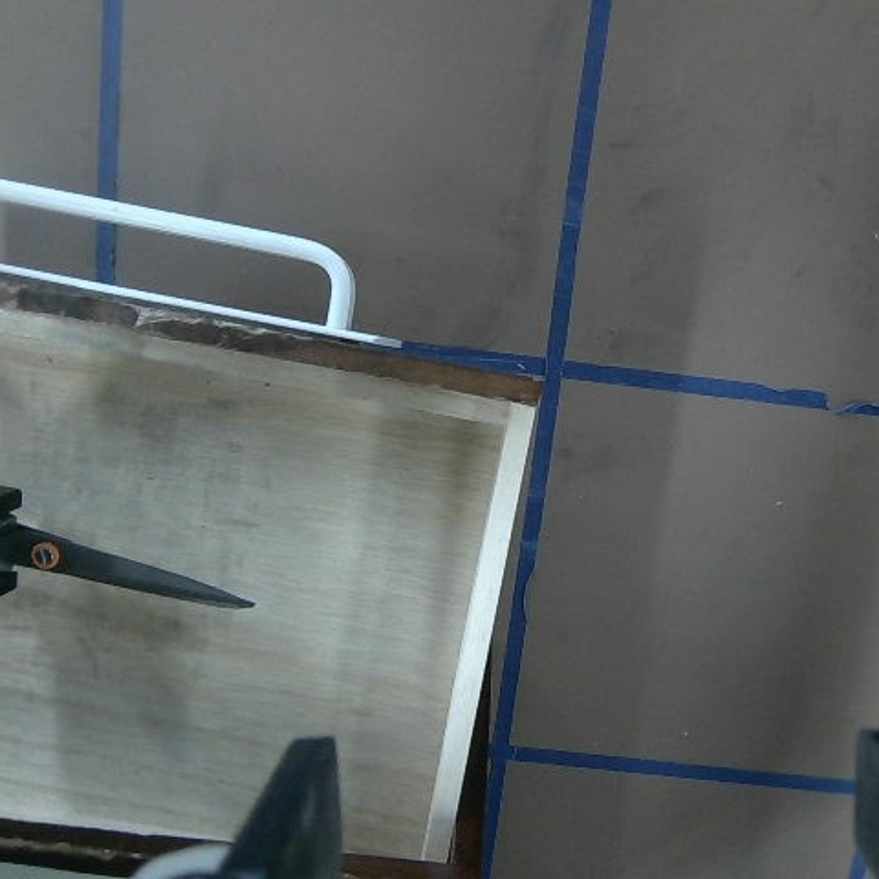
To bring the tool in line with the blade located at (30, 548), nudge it left.
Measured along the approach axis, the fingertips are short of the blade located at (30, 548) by 16.1 centimetres.
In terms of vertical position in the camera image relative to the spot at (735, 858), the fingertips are further up.
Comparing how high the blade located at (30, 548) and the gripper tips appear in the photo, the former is higher.
